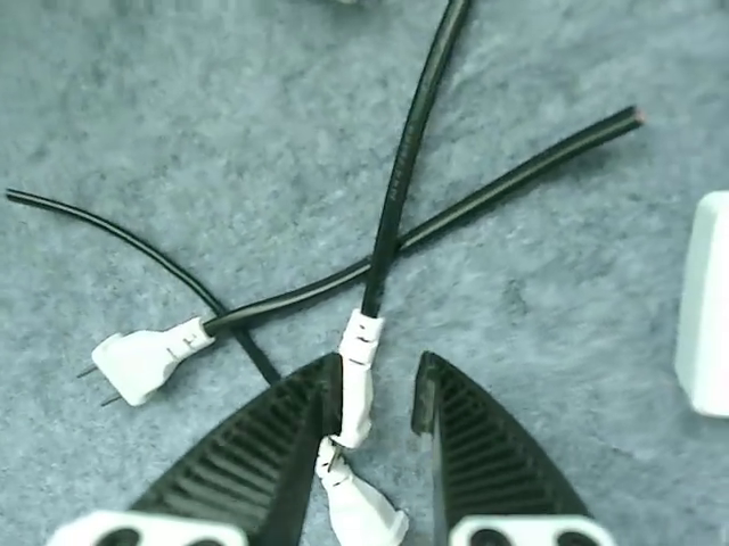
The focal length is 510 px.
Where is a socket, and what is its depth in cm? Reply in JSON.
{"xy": [707, 307], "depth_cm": 10.7}
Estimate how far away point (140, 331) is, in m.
0.169
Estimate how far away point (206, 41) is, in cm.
14.0
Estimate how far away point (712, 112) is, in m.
0.111
